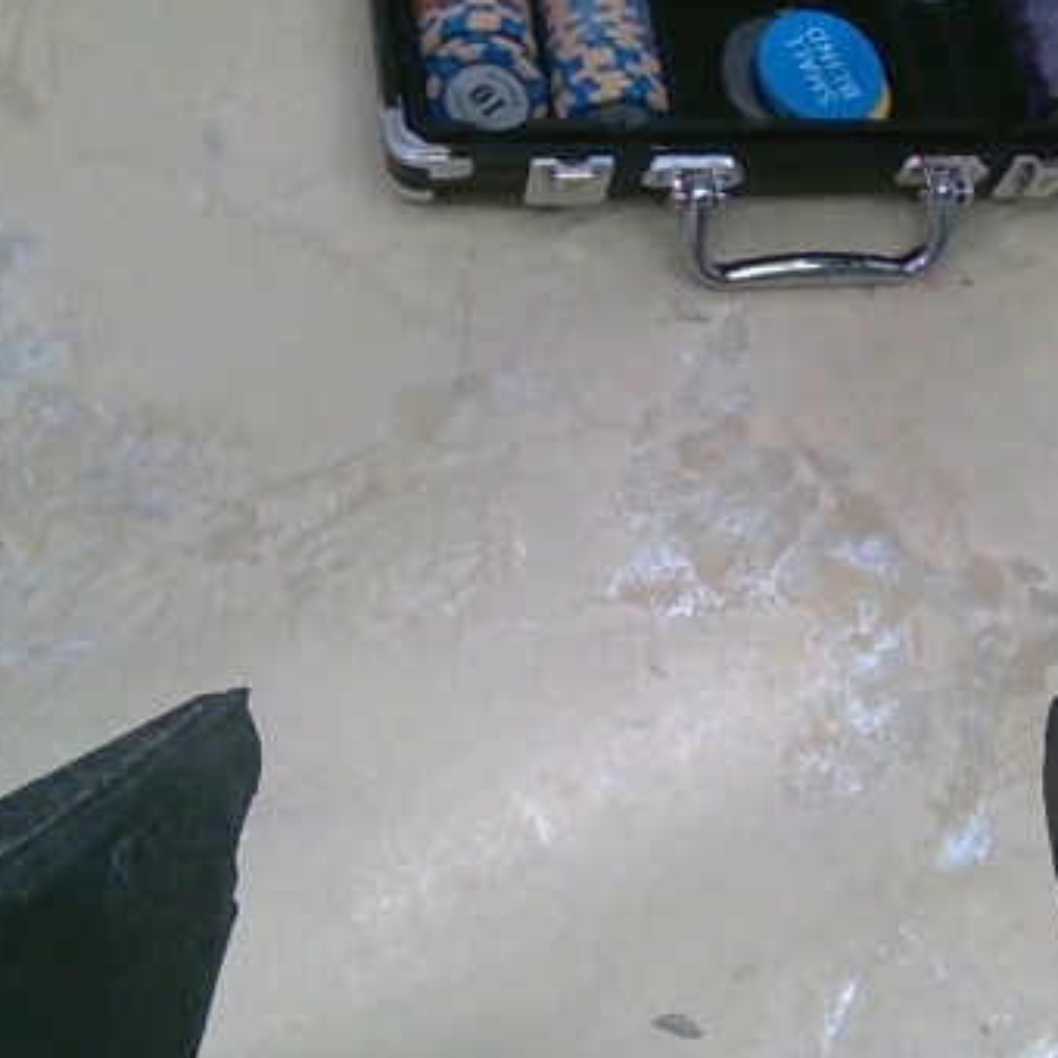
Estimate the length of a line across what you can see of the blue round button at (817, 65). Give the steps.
Actual size: about 5.0 cm
Edge pixels: (754, 65), (882, 65)
Size in the image = 882 - 754 = 128 px
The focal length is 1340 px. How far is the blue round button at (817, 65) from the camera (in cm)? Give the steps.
Depth = focal length * actual size / size in the image = 1340 * 5.0 / 128 = 52.3 cm
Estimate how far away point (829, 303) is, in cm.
49.6
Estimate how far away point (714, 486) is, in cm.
45.9
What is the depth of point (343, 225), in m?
0.455
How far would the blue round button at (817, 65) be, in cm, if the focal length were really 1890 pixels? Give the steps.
Depth = focal length * actual size / size in the image = 1890 * 5.0 / 128 = 73.8 cm
